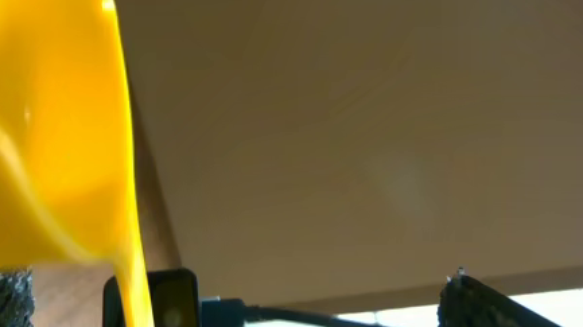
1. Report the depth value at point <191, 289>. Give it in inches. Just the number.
8.0
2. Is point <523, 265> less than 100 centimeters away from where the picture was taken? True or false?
True
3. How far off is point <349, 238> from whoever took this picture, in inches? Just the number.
27.6
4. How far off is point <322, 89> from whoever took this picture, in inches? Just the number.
26.3
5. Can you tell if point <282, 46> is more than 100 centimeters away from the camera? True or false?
False
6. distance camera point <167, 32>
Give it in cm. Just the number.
68.3
